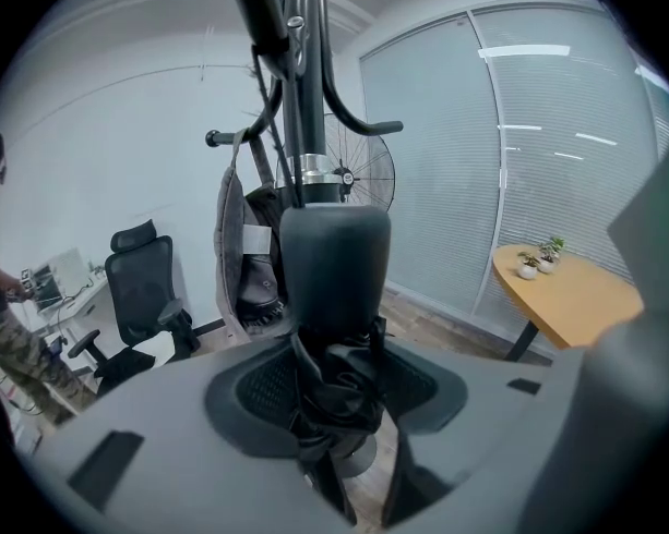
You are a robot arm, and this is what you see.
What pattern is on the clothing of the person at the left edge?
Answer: The trousers have a camouflage-style pattern.
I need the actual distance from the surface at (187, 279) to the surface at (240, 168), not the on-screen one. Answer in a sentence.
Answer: I'd say 94.6 cm.
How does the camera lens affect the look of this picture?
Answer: The wide-angle lens makes straight lines look curved and leaves the corners dark.
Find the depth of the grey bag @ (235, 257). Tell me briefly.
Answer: Roughly 14.6 cm.
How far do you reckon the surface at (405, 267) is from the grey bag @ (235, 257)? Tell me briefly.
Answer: Best guess: 152.7 cm.
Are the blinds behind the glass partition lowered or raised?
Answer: Lowered
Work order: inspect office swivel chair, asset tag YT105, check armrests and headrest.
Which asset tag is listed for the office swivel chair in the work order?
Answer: The asset tag listed for the chair is YT105.
